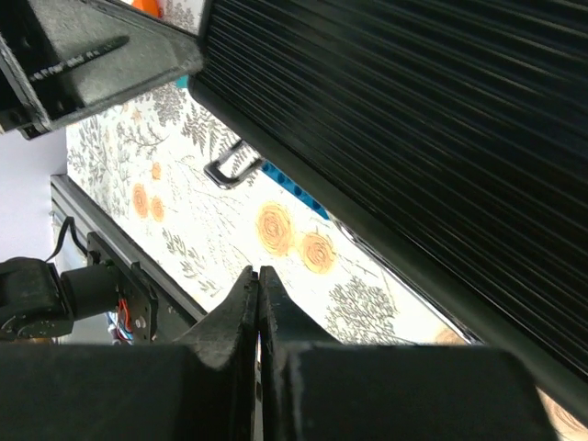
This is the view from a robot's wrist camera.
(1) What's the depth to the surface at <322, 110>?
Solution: ~155 mm
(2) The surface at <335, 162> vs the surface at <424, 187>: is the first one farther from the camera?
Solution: yes
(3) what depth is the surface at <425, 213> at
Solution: ~133 mm
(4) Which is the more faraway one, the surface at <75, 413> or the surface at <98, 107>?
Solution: the surface at <98, 107>
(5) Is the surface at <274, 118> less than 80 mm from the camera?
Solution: no
